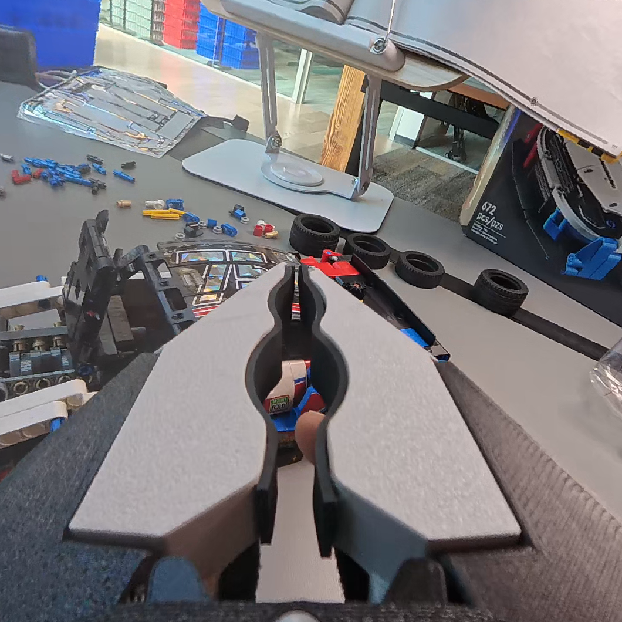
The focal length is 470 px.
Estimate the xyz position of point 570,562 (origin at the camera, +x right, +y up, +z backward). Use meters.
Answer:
(0.033, -0.032, -0.061)

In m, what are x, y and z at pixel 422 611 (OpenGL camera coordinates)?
(0.012, -0.033, -0.052)

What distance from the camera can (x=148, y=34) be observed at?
4787mm

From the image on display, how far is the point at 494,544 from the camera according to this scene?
6.4 centimetres

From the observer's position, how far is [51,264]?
0.314 meters

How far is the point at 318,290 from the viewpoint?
0.120 meters

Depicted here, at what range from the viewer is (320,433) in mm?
79

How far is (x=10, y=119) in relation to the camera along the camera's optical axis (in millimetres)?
499

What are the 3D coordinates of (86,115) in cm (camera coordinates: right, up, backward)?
(-25.6, 22.3, -53.4)

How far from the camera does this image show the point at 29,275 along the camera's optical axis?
0.299 m

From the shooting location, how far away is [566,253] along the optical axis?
0.471 meters

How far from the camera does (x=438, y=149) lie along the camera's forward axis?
12.985ft
